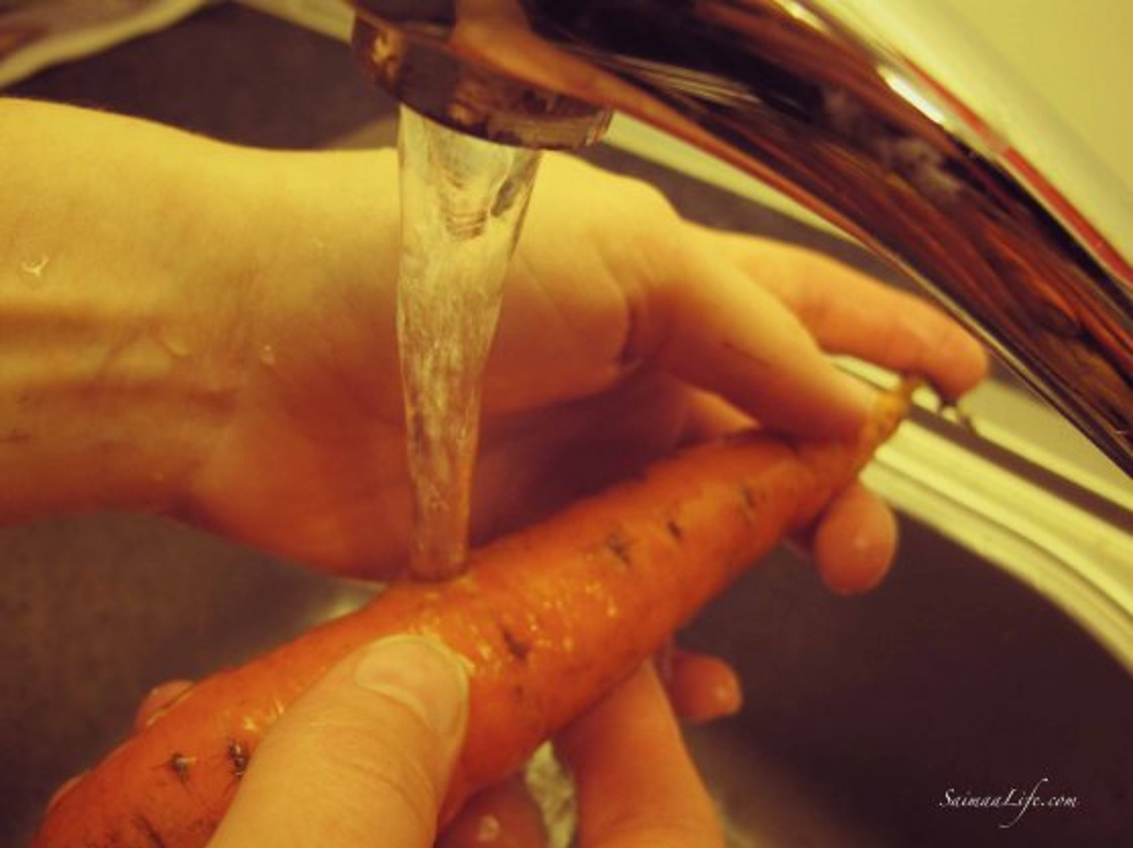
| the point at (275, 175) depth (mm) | 254 |
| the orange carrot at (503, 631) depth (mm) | 246 |
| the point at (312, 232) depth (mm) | 252 |
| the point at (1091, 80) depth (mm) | 298 |
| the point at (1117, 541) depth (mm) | 295 |
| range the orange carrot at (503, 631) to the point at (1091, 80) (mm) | 159 |
